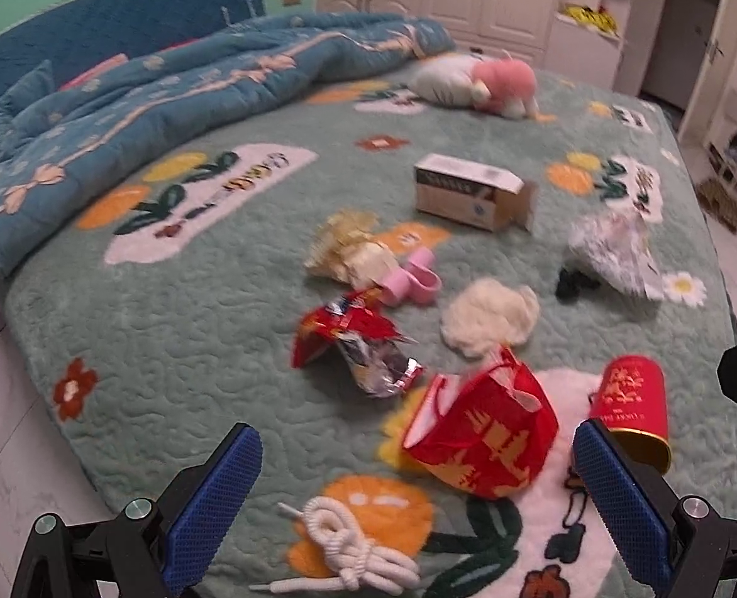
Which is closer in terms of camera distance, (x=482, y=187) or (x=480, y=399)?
(x=480, y=399)

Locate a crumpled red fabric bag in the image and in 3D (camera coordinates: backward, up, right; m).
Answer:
[480, 433], at (-0.200, -0.075, 0.062)

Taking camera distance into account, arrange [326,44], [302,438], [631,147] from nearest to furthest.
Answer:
[302,438]
[631,147]
[326,44]

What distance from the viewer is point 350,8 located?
2.118 meters

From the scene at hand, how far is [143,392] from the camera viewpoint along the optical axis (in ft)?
0.949

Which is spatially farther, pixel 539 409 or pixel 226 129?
pixel 226 129

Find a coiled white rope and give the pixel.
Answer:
(354,553)

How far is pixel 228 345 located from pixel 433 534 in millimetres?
224

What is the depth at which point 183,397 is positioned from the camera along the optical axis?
0.287m

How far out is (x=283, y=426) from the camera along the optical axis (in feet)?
0.887

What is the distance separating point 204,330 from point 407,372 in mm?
187

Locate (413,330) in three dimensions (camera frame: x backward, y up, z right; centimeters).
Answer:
(-33.0, -2.7, 3.8)

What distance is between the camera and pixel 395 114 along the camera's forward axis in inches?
28.63

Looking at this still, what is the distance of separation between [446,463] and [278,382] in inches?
5.71

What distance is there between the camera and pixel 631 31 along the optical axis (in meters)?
2.245

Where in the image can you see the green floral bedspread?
[178, 333]

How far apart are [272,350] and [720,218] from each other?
2.378 meters

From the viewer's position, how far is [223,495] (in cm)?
9.0

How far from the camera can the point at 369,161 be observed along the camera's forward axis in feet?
1.859

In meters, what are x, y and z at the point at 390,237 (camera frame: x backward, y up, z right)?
(-0.429, 0.069, 0.024)
